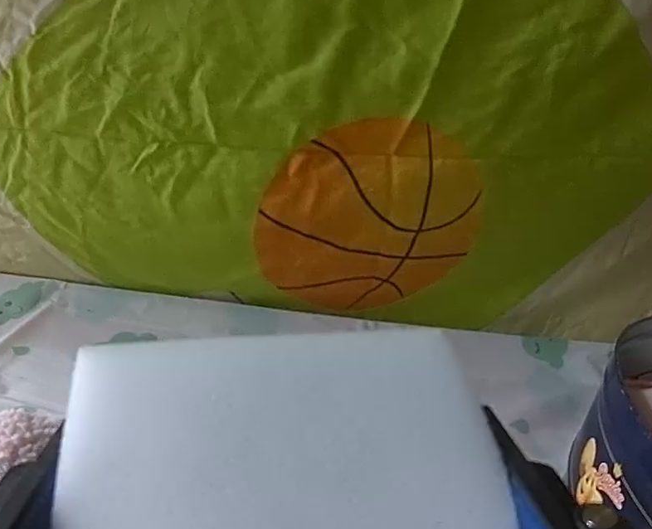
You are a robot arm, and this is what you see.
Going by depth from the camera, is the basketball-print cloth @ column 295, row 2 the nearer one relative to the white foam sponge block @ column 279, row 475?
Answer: No.
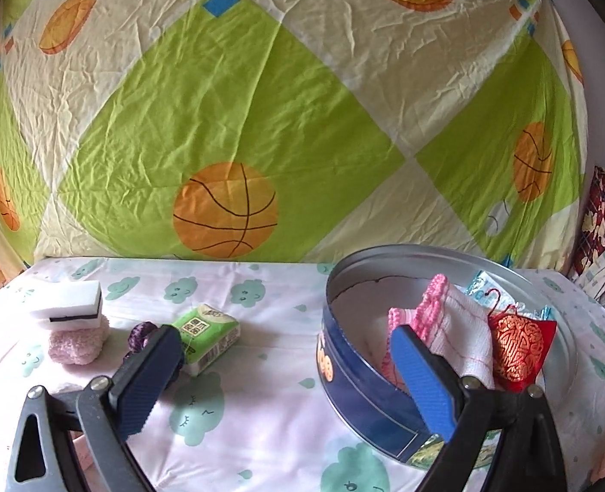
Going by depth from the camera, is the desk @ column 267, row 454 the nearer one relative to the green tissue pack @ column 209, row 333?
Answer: Yes.
